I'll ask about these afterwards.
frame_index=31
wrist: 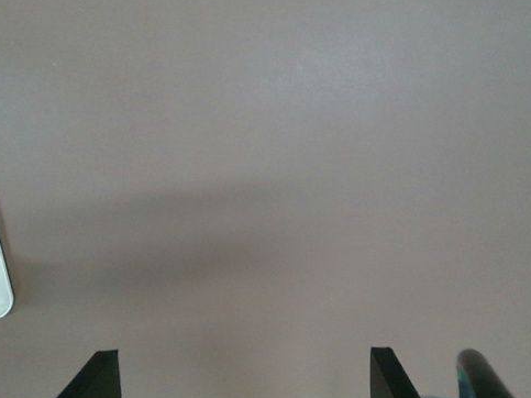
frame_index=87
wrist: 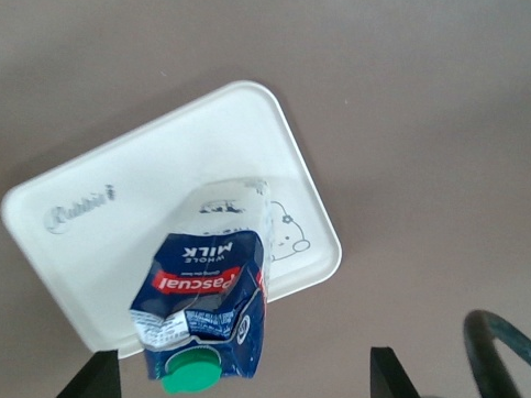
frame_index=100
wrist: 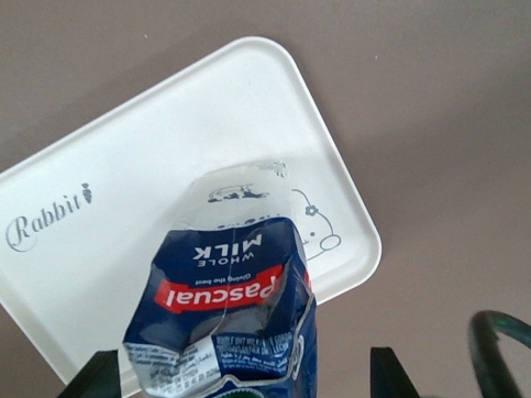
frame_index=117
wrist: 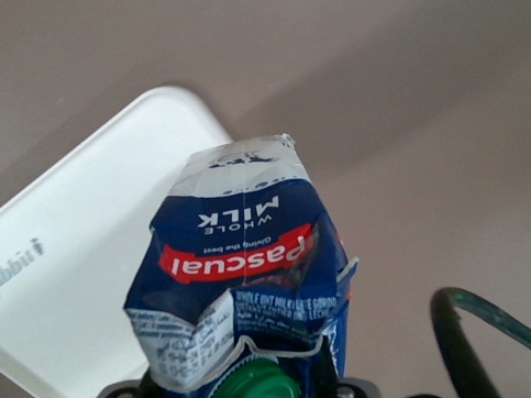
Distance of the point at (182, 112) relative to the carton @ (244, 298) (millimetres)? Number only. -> 244
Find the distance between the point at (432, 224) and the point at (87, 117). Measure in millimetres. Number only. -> 333
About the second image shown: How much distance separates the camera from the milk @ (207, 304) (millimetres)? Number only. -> 248
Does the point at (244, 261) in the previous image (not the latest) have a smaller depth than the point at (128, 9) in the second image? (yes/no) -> Yes.
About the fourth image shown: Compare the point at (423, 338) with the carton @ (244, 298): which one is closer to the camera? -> carton @ (244, 298)
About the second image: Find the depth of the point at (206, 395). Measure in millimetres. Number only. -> 508
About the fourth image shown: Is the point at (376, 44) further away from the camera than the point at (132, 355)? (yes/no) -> No.
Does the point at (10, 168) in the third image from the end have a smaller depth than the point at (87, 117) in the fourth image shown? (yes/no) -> No.
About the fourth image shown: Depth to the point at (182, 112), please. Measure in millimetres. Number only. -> 349
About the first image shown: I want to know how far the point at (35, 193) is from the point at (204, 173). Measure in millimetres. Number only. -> 261
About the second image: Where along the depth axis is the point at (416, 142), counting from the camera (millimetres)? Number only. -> 407
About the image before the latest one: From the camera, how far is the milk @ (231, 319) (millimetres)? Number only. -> 161
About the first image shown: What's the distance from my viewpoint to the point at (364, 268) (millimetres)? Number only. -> 656
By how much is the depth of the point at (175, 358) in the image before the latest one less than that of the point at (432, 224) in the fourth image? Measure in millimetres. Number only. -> 271
